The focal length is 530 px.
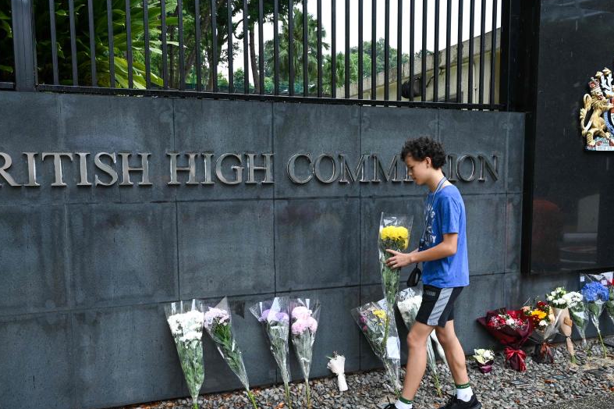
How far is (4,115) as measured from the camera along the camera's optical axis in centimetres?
337

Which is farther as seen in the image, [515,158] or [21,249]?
[515,158]

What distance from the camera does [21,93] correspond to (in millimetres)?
3400

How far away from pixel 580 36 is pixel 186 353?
439cm

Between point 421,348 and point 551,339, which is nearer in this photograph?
point 421,348

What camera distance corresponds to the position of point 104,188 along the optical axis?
3607 mm

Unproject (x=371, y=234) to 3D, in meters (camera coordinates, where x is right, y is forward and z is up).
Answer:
(0.53, 4.34, -0.25)

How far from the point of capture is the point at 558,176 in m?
4.87

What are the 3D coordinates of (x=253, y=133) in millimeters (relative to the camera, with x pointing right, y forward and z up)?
(-399, 3968, 530)

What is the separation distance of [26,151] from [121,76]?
5.38 feet

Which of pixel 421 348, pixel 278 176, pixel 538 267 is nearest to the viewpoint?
pixel 421 348

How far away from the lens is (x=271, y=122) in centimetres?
401

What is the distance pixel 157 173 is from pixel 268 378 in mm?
1776

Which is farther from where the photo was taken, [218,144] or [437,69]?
[437,69]

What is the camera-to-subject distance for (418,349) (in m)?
3.42

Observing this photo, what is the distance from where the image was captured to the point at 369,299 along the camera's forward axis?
14.2ft

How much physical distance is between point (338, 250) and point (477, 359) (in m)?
1.51

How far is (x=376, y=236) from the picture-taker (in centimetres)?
436

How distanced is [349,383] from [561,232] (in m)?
2.46

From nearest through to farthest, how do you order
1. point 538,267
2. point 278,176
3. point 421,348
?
point 421,348 < point 278,176 < point 538,267

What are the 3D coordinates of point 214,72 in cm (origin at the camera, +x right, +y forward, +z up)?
(-69, 394, 98)

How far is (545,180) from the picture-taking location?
4827mm

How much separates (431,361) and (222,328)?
1.67 metres
